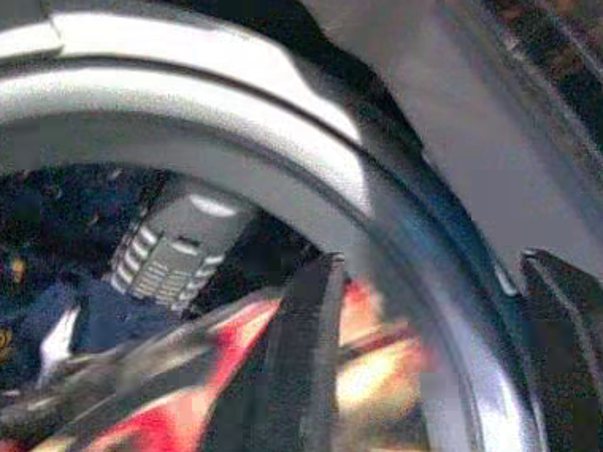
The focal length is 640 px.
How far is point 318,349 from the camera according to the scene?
8.2cm

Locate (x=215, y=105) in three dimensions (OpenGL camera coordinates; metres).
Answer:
(-0.051, 0.072, -0.387)

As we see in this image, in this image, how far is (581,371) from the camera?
0.079 m

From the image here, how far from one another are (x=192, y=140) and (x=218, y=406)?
330 millimetres

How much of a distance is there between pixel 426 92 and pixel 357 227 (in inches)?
4.65

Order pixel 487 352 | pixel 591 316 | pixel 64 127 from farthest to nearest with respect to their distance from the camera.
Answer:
pixel 487 352, pixel 64 127, pixel 591 316

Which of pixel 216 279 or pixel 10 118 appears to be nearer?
pixel 10 118

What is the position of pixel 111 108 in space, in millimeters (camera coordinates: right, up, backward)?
(-103, 65, -362)

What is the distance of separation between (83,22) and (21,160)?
0.080m

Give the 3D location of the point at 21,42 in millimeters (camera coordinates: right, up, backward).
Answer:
(-136, 90, -325)

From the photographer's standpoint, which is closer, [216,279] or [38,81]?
[38,81]

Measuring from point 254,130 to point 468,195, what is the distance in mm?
139

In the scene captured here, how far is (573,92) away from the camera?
0.292 meters

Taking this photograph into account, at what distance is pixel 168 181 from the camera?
0.455 m

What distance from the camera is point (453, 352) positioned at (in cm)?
43.7

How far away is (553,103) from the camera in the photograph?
28.7 cm

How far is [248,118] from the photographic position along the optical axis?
0.396 meters

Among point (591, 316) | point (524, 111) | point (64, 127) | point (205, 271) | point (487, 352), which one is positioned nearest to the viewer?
point (591, 316)

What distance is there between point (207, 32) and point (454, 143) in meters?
0.157

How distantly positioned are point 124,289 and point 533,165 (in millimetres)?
361

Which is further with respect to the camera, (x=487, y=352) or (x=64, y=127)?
(x=487, y=352)

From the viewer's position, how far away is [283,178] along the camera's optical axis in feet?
1.415

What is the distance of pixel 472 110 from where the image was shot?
32.5 cm
